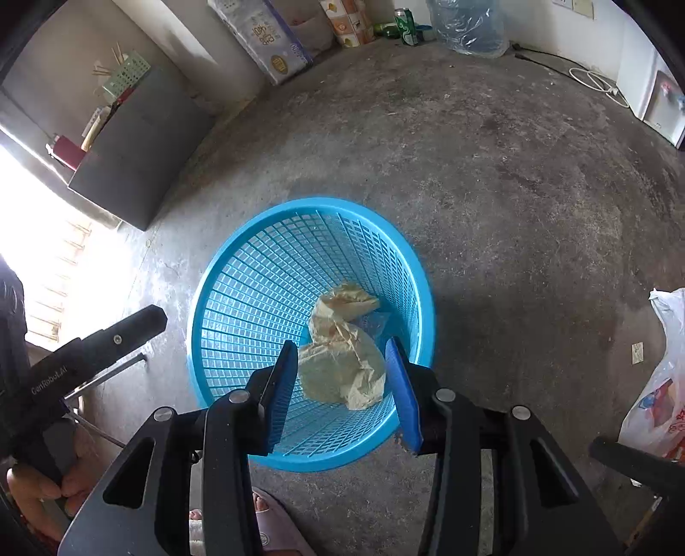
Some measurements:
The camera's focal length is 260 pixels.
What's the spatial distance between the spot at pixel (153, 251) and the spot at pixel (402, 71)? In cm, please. The actual distance between the spot at pixel (153, 251) and the spot at pixel (402, 71) is close to 101.0 cm.
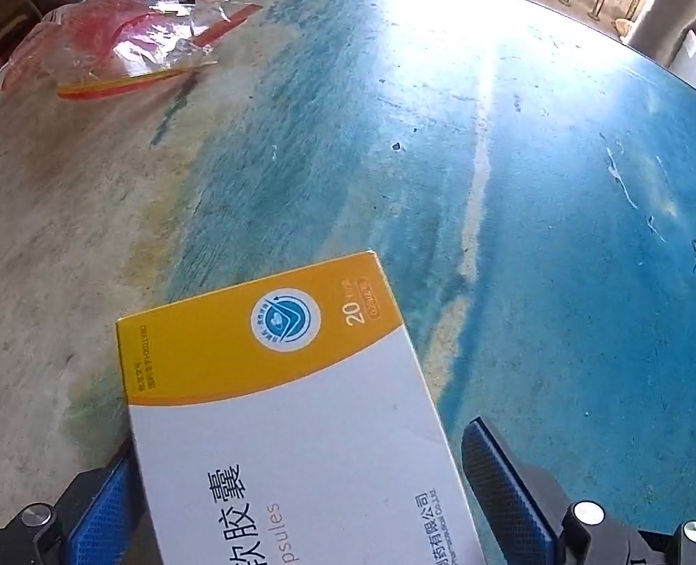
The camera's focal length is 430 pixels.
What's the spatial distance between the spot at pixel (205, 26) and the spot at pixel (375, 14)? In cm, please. The actual distance between the spot at pixel (205, 26) and the spot at pixel (375, 14) is close to 10.9 cm.
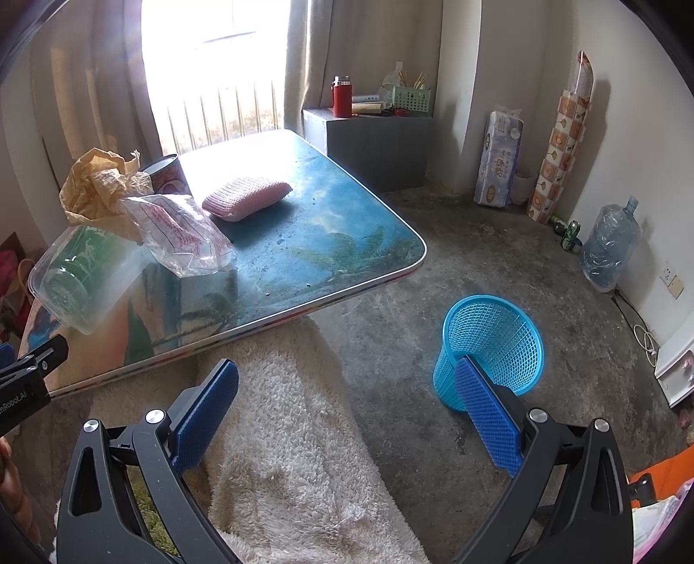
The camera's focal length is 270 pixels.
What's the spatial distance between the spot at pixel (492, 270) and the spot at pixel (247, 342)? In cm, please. The actual distance between the spot at pixel (492, 270) and the spot at pixel (247, 342) is close to 99.0 cm.
